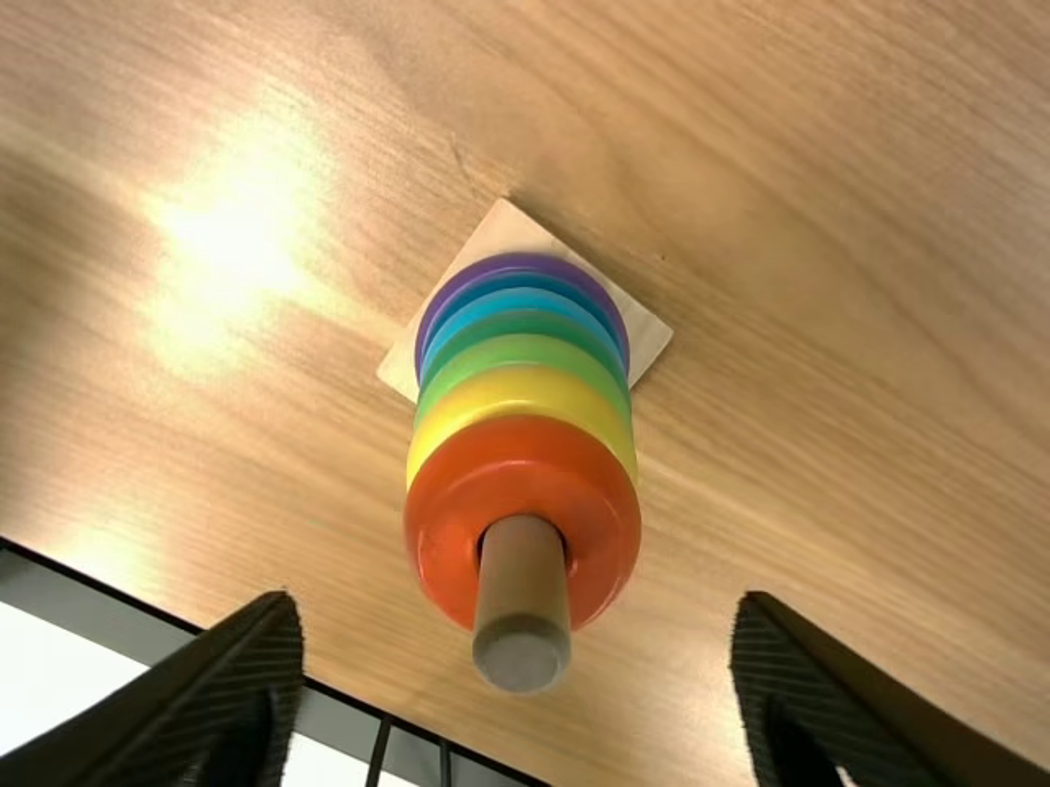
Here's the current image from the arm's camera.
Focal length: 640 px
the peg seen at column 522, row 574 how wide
The estimated width of the peg seen at column 522, row 574 is 1.4 cm.

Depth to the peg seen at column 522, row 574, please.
The range from the camera to the peg seen at column 522, row 574 is 9.9 cm.

